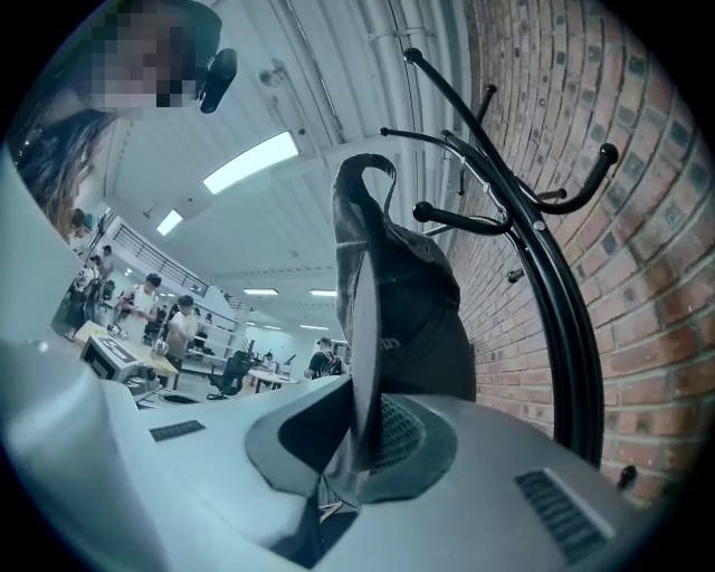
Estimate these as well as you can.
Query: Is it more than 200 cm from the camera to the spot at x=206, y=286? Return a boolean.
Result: true
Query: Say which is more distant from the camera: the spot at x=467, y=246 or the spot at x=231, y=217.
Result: the spot at x=231, y=217
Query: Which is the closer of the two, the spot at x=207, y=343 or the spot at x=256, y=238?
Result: the spot at x=256, y=238
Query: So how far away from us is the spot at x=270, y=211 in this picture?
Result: around 206 cm
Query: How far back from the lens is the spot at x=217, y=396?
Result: around 224 cm
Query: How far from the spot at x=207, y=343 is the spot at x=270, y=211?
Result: around 458 cm
